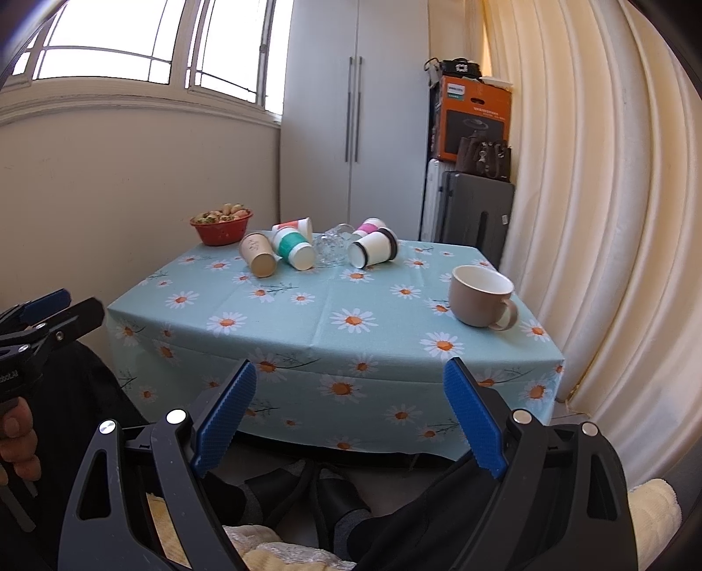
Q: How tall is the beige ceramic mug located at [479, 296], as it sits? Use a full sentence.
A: The beige ceramic mug located at [479, 296] stands 7cm high.
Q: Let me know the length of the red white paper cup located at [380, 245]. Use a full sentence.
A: Measured along its longest side, the red white paper cup located at [380, 245] is about 11cm.
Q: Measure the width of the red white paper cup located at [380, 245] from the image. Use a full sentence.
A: The red white paper cup located at [380, 245] is roughly 6cm across.
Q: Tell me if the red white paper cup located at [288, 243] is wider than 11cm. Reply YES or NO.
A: NO
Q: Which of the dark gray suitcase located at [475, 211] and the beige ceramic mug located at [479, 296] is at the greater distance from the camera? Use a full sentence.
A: Of the dark gray suitcase located at [475, 211] and the beige ceramic mug located at [479, 296], the more distant from the viewpoint is the dark gray suitcase.
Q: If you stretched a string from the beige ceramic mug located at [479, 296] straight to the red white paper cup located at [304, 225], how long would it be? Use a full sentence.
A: The vector from the beige ceramic mug located at [479, 296] to the red white paper cup located at [304, 225] has a length of 44cm.
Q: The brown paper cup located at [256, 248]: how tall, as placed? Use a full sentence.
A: In this pose, the height of the brown paper cup located at [256, 248] is 6cm.
